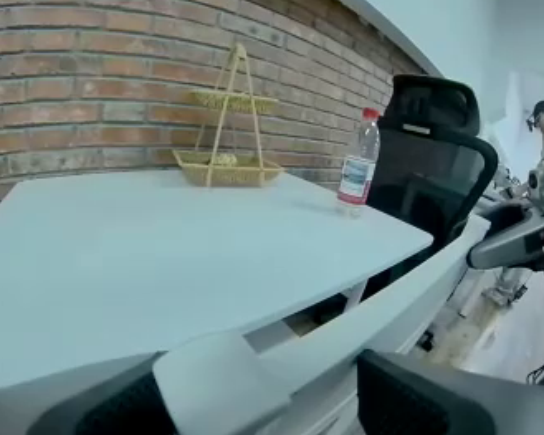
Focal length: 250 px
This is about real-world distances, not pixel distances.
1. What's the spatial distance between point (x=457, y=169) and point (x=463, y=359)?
Roughly 111.6 cm in a straight line.
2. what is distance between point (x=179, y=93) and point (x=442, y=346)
It comes to 170.3 cm.
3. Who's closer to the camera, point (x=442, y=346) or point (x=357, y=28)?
point (x=357, y=28)
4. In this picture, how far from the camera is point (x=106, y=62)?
Looks like 49.2 cm.
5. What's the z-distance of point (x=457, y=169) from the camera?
It's 68.5 cm away.
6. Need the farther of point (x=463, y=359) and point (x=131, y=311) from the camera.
Point (x=463, y=359), it's more distant.
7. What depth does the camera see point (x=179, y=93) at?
The camera is 63.2 cm from point (x=179, y=93).
